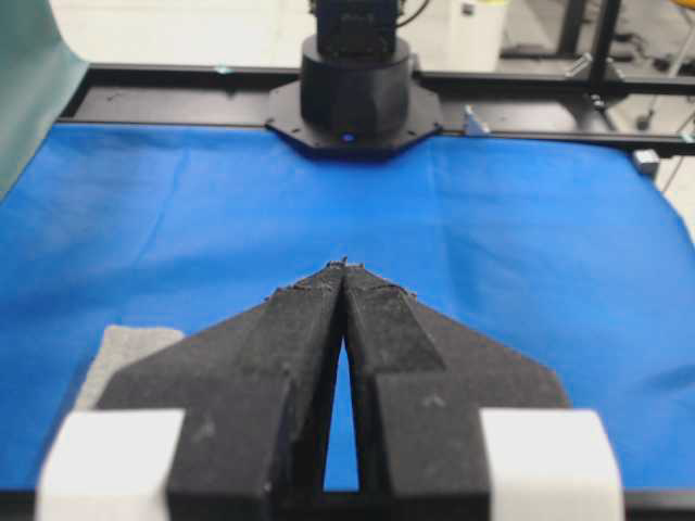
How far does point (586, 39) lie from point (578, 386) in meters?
3.288

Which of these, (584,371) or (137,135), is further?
(137,135)

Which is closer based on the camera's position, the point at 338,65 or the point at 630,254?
the point at 630,254

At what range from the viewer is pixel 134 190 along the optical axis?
690 mm

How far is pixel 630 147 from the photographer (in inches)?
30.14

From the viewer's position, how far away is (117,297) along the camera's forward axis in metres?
0.547

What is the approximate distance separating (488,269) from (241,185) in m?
0.264

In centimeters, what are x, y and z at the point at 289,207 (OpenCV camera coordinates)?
(-4.4, -4.6, 66.9)

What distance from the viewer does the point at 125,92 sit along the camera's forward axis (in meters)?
0.878

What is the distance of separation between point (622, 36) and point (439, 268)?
2.989 meters

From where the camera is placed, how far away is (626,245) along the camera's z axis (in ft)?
2.046

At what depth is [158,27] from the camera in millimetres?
2549

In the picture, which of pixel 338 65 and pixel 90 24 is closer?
pixel 338 65

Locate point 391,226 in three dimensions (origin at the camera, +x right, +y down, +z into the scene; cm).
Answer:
(5.2, -2.7, 64.3)

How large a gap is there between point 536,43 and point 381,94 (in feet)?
8.250

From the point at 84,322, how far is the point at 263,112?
29.27 inches

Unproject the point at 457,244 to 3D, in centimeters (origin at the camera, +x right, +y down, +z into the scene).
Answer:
(11.0, -1.0, 62.1)

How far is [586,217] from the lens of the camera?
2.162 feet

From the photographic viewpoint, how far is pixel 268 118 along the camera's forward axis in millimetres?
781

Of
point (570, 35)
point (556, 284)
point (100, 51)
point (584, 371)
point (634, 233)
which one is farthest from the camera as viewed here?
point (570, 35)

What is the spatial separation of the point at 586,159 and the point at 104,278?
517mm

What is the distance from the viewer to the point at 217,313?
537 mm

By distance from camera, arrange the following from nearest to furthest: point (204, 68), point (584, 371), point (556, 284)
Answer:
point (584, 371) → point (556, 284) → point (204, 68)
